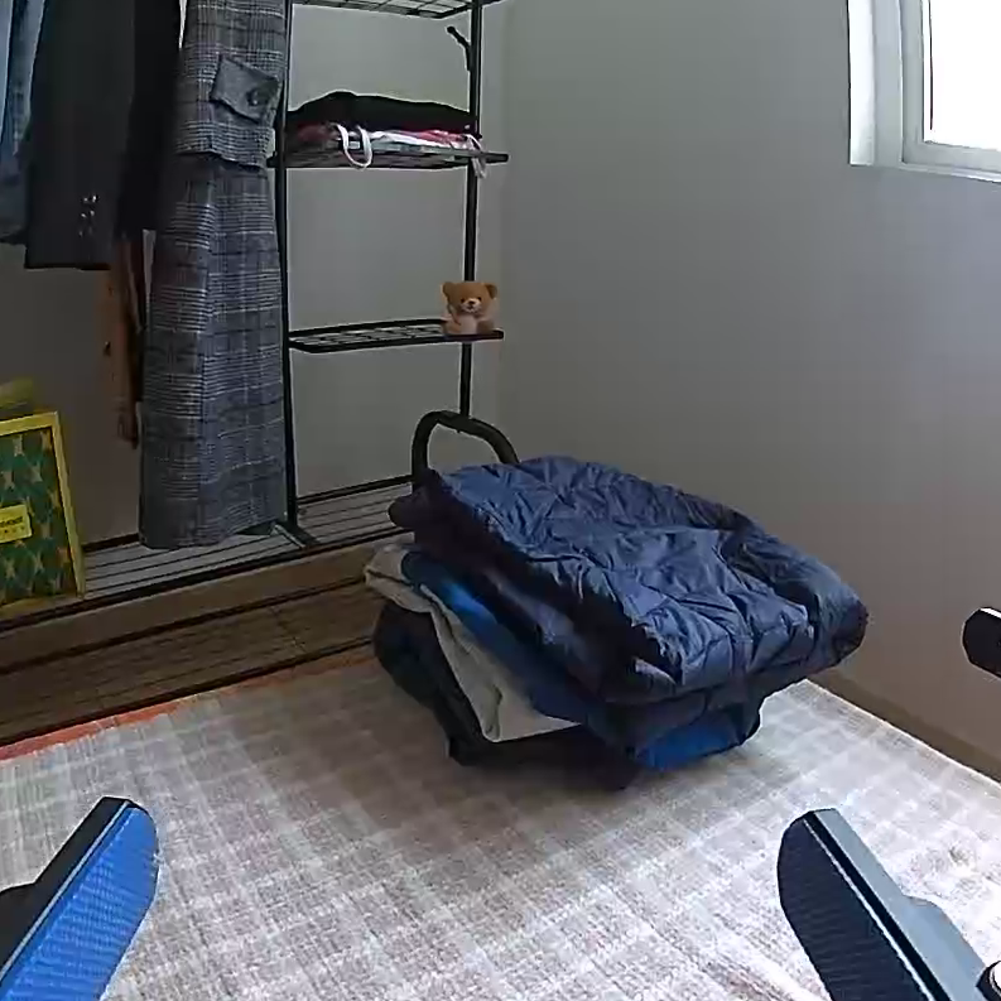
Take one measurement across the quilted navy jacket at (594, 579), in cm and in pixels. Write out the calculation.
Actual size ≈ 39.5 cm
Edges: (393, 508), (833, 663)
Apparent size = √((833 - 393)² + (663 - 508)²) = 467 px
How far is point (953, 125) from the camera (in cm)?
87.4
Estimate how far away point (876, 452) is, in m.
1.117
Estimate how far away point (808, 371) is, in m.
1.186
